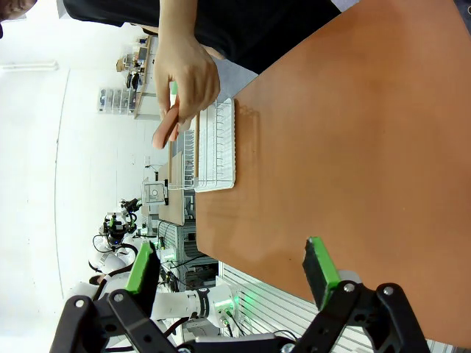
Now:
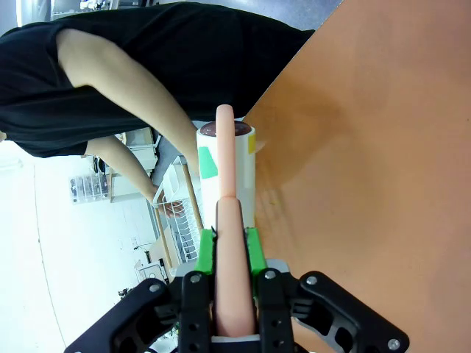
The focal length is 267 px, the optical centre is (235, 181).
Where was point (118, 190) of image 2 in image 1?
[144, 108]
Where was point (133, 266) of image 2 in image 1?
[141, 182]
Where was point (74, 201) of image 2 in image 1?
[100, 110]
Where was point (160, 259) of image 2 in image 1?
[166, 179]
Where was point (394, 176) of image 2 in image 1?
[327, 155]
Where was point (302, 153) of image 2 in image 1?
[280, 120]
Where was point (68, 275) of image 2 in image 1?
[77, 178]
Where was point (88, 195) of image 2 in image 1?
[115, 108]
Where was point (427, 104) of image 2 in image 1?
[362, 113]
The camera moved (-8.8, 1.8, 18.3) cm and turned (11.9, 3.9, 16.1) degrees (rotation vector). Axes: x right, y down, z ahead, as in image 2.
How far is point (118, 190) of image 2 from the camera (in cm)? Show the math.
In image 1: (144, 108)
Lens distortion: too large to triangulate
Depth by eye ~ 493.1 cm
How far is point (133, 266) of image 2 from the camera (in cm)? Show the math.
In image 1: (141, 182)
Lens distortion: too large to triangulate
Depth by eye ~ 491.6 cm
